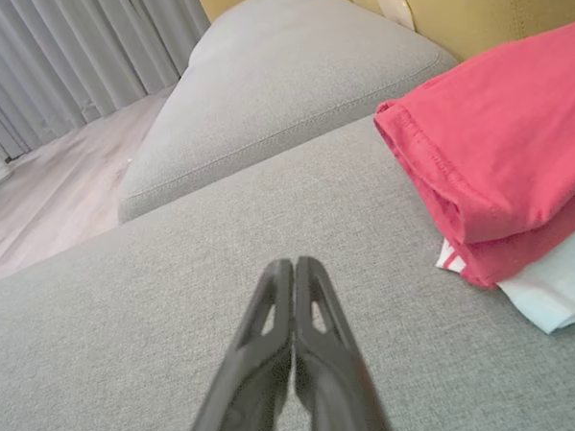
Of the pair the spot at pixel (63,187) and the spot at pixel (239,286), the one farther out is the spot at pixel (63,187).
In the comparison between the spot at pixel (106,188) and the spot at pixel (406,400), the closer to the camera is the spot at pixel (406,400).
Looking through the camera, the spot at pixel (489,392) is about 0.175 metres away.
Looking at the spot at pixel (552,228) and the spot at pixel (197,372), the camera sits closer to the spot at pixel (552,228).
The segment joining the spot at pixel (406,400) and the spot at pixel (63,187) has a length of 2.551 metres.
